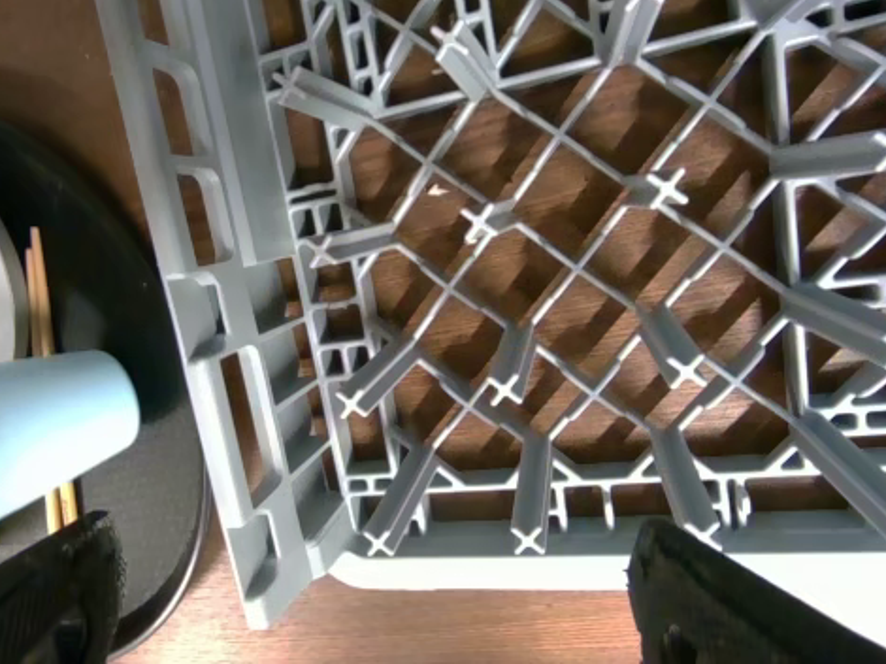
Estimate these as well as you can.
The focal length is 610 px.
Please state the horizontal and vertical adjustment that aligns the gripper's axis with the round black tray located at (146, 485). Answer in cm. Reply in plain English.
Move the gripper 13.8cm left and 16.9cm down.
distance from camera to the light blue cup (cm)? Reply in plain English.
Looks like 29.3cm.
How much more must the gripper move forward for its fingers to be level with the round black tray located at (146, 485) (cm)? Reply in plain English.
22.0cm in the pointing direction.
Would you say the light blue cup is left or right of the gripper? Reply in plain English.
Left, I think.
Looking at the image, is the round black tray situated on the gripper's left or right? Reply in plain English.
For the round black tray, it's left.
